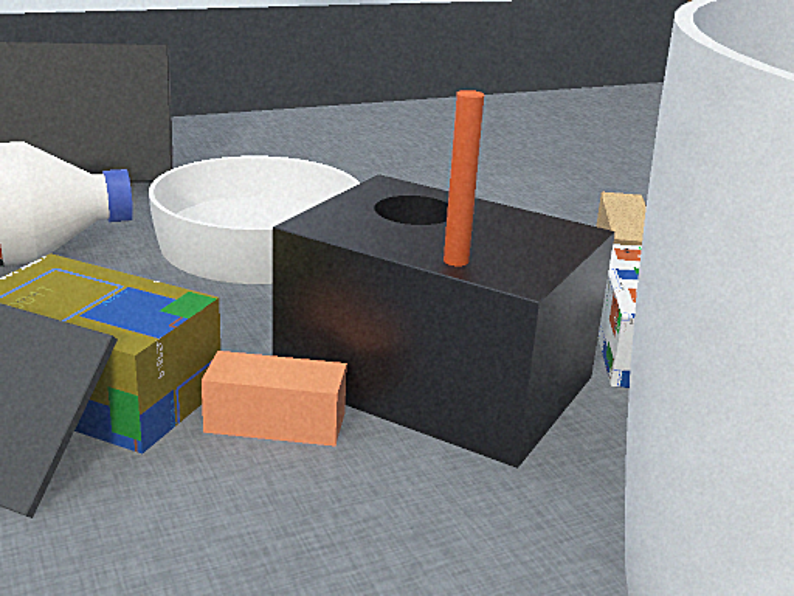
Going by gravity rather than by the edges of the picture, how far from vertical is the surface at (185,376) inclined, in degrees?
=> About 0°.
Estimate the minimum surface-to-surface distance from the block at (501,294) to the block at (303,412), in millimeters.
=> About 6 millimetres.
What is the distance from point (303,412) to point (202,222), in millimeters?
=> About 171 millimetres.
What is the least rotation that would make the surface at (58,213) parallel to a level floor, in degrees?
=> About 86°.
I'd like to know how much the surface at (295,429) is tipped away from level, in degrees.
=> About 90°.
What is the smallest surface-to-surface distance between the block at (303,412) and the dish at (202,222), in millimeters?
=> About 118 millimetres.
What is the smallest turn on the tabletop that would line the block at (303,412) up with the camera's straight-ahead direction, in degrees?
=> About 85°.
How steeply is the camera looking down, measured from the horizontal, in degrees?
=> About 26°.
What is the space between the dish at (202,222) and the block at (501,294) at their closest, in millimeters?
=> About 46 millimetres.
